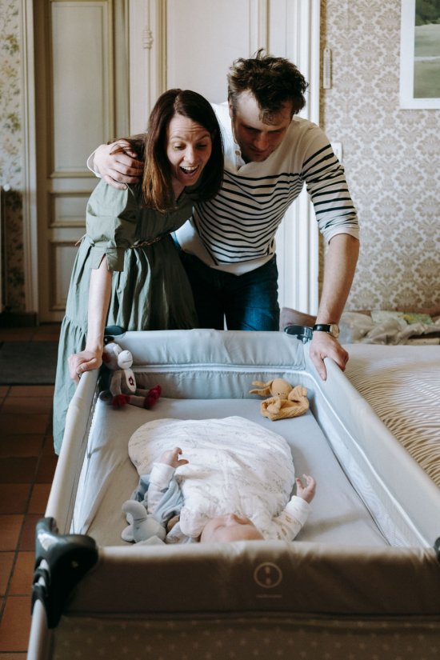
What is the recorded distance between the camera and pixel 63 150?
4637 mm

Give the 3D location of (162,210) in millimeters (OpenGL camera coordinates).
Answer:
(-120, 252, -1564)

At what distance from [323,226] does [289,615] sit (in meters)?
1.21

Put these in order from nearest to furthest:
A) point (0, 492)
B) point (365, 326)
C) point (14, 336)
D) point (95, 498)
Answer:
point (95, 498) < point (0, 492) < point (365, 326) < point (14, 336)

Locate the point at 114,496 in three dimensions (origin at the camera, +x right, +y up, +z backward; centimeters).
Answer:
(-18, -28, -127)

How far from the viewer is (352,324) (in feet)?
10.9

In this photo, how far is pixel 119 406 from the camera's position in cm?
168

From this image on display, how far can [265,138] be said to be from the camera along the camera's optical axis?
5.23ft

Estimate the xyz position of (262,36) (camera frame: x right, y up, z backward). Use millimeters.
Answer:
(213, 1461, -3701)

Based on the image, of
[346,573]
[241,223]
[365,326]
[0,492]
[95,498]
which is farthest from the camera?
[365,326]

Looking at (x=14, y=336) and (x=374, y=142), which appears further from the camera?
(x=14, y=336)

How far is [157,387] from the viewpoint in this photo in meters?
1.76

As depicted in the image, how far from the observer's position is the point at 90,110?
4.58 meters

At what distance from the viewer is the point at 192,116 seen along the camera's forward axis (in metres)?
1.51

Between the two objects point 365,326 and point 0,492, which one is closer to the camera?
point 0,492

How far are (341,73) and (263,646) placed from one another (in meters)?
3.26

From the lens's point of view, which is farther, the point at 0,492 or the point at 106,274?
the point at 0,492

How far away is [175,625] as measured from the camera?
0.79 metres

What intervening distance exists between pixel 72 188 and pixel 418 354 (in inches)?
129

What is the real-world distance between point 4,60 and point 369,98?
2226mm

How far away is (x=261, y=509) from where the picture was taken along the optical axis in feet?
3.80

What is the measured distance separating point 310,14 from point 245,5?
14.2 inches

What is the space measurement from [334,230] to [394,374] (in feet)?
1.27
